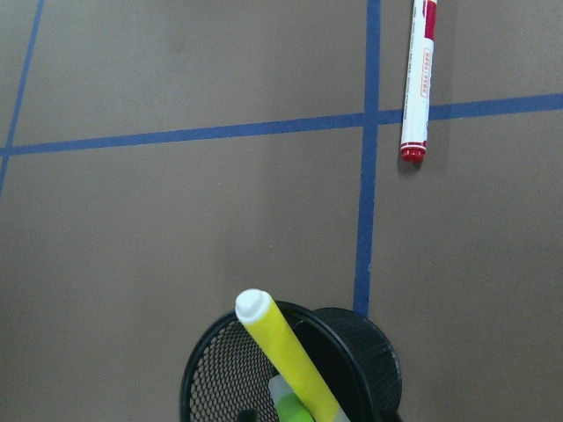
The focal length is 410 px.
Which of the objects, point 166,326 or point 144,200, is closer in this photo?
point 166,326

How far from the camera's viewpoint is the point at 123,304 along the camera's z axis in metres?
0.34

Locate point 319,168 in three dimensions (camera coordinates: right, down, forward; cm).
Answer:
(2.7, -3.0, 29.1)

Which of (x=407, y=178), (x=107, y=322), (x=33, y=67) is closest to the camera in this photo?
(x=407, y=178)

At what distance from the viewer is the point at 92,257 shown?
36.4 centimetres

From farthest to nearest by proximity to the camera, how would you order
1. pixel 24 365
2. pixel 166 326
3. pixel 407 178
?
pixel 24 365 > pixel 166 326 > pixel 407 178

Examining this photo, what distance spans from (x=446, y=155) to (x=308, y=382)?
0.534ft

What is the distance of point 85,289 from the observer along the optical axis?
1.181 feet

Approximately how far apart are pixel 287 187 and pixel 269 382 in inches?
5.24

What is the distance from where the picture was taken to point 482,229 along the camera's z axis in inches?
9.47

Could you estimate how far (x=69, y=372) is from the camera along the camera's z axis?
1.143ft

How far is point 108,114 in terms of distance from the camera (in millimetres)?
394

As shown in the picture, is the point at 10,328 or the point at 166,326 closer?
the point at 166,326

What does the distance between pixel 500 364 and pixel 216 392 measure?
15.5cm

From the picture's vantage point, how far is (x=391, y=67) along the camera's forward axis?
285mm

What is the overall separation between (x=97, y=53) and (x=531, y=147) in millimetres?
404

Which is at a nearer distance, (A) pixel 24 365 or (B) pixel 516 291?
(B) pixel 516 291

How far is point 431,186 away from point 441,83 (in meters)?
0.07

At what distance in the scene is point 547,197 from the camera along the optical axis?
0.23 metres

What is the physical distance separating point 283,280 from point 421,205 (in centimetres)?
10.6

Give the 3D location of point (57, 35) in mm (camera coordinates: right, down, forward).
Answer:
(-252, -196, 455)

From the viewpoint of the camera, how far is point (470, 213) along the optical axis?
24.5cm

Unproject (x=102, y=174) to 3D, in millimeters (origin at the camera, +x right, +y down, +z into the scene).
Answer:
(-168, -33, 380)
